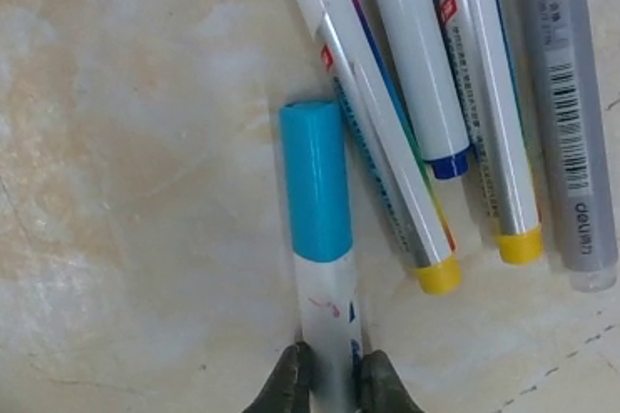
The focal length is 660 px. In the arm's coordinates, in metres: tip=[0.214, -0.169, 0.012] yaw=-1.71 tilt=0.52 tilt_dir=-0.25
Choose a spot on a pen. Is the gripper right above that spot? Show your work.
Pen: at (325, 300)
Spot straight below the gripper: (339, 359)
Gap right in the image: about -0.003 m
Gap up in the image: about 0.019 m
Image right, in the arm's axes = (cos(yaw), sin(yaw)) = (cos(-1.71), sin(-1.71)) = (-0.139, -0.990)
Image up, in the arm's axes = (-sin(yaw), cos(yaw)) = (0.990, -0.139)
Move = gap right * image right + gap up * image up = -0.003 * (-0.139, -0.990) + 0.019 * (0.990, -0.139) = (0.019, 0.000) m
New position = tip + move = (0.214, -0.169) + (0.019, 0.000) = (0.233, -0.169) m
Length of the move = sqrt(0.019^2 + 0.000^2) = 0.019 m
Lined up (within 0.02 m)? 0.019 < 0.02, so yes
